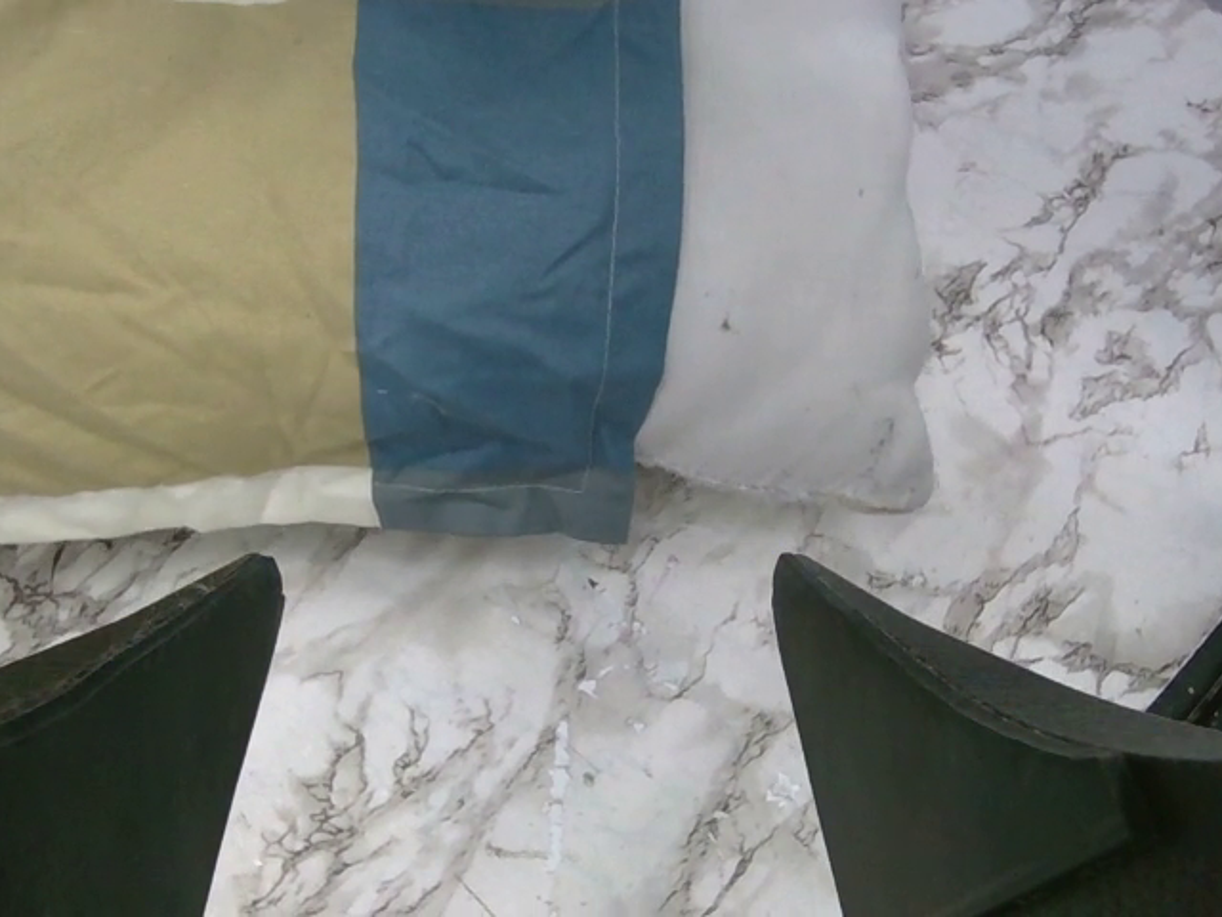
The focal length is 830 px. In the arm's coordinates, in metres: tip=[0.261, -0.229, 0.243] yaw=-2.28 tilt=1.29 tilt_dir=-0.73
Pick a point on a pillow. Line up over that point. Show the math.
Pillow: at (210, 266)
Going straight down, the gripper lands at: (514, 726)
Error right in the image: about -0.098 m
Error up in the image: about 0.120 m
Image right, in the arm's axes = (cos(yaw), sin(yaw)) = (cos(-2.28), sin(-2.28)) = (-0.651, -0.759)
Image up, in the arm's axes = (-sin(yaw), cos(yaw)) = (0.759, -0.651)
Move = error right * image right + error up * image up = -0.098 * (-0.651, -0.759) + 0.120 * (0.759, -0.651) = (0.155, -0.004) m
New position = tip + move = (0.261, -0.229) + (0.155, -0.004) = (0.416, -0.233) m
Distance to move = sqrt(0.155^2 + (-0.004)^2) = 0.155 m
Already lined up (within 0.02 m)? 0.155 >= 0.02, so no
